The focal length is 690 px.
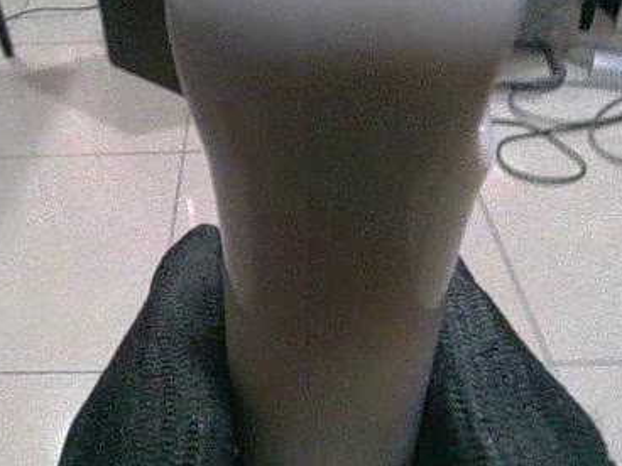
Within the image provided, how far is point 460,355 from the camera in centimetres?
6.6

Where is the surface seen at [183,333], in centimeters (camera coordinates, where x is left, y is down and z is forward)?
(1.2, 1.0, 6.5)

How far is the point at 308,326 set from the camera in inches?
2.20

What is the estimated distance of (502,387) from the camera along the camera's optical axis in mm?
64

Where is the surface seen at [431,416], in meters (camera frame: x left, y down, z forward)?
(-0.011, 0.017, 0.066)

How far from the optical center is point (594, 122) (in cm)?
130.6

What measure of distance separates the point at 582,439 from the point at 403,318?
20 mm

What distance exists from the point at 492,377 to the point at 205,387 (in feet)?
0.085

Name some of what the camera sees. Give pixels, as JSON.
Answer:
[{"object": "handle", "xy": [354, 112]}]

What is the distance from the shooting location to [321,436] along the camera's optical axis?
0.062m

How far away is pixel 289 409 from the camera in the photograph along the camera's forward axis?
0.200ft

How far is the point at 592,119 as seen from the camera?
131.6 centimetres

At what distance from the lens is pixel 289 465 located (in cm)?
6.5

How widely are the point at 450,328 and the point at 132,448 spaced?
1.25 inches
